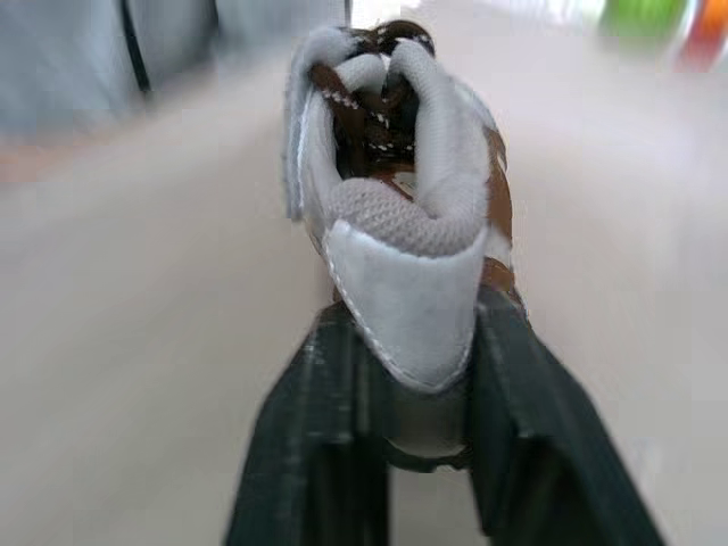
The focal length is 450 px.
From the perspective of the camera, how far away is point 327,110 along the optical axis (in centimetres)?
9.1

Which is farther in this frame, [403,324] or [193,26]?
[193,26]

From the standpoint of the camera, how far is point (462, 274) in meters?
0.061

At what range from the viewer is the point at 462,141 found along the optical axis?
7.9cm

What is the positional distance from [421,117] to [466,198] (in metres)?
0.028

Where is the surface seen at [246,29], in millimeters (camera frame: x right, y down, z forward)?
(-90, -182, 340)

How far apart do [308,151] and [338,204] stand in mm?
26

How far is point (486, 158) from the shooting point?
0.257 ft

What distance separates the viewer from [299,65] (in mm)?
92

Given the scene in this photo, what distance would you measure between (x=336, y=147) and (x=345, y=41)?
2.4 centimetres

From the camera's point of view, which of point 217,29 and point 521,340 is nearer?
point 521,340

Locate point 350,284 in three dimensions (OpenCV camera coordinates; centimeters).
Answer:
(-0.2, 0.2, 6.3)

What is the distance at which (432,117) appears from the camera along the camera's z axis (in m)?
0.084

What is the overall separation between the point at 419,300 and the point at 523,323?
20mm

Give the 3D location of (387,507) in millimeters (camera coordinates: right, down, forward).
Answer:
(3, 33, 62)

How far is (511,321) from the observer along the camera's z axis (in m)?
0.069

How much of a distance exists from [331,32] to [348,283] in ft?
0.205

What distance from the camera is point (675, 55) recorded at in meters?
0.294

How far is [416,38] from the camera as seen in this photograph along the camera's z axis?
0.348 ft

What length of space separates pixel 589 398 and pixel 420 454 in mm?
29

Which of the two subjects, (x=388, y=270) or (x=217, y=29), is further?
(x=217, y=29)
